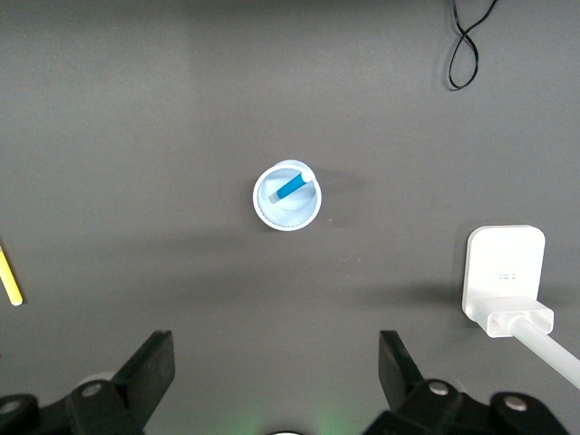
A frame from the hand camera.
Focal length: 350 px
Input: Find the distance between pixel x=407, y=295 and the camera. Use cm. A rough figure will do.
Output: 60
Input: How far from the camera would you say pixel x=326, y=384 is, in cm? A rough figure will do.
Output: 65
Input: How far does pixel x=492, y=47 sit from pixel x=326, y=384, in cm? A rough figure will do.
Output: 62
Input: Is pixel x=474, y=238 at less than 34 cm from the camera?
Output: no
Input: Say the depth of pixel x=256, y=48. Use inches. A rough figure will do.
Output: 20
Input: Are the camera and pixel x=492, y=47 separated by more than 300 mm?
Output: yes
